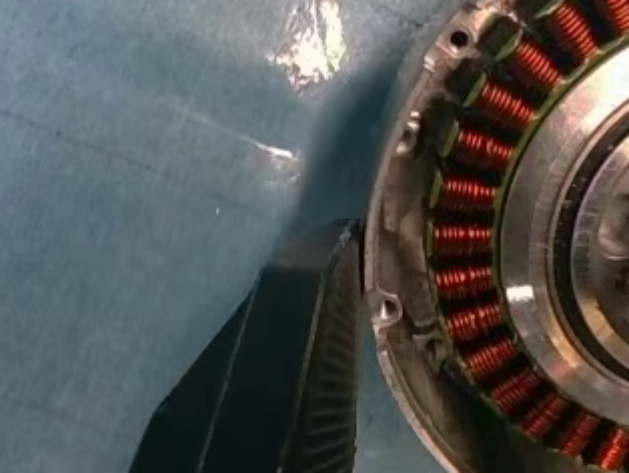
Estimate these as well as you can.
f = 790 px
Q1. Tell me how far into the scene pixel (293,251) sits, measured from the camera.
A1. Its depth is about 9.2 cm.

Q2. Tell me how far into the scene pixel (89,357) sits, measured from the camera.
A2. Its depth is about 11.8 cm.

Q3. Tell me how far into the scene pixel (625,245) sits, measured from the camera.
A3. Its depth is about 9.9 cm.

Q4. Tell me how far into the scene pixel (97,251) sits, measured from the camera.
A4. Its depth is about 11.5 cm.

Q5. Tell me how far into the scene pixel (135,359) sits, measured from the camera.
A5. Its depth is about 11.9 cm.

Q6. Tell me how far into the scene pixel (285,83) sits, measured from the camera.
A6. Its depth is about 11.5 cm.

